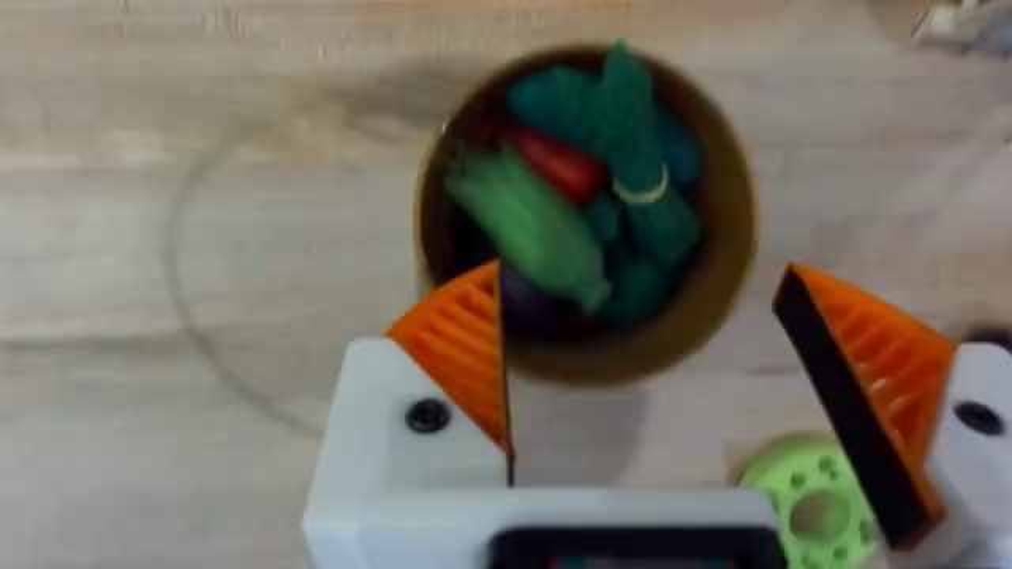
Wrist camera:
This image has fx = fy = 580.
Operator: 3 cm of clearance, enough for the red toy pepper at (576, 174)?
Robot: yes
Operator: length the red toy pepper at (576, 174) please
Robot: about 4.7 cm
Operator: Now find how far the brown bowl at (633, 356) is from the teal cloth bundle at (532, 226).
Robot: about 7.4 cm
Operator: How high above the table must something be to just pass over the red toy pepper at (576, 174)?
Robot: about 7.4 cm
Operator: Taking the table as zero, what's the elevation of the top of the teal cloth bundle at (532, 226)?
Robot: about 9.0 cm
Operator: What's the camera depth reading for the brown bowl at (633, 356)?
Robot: about 25.8 cm
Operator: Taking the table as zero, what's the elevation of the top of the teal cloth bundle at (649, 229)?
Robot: about 9.7 cm
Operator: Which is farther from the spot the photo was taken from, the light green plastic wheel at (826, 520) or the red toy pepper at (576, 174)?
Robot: the light green plastic wheel
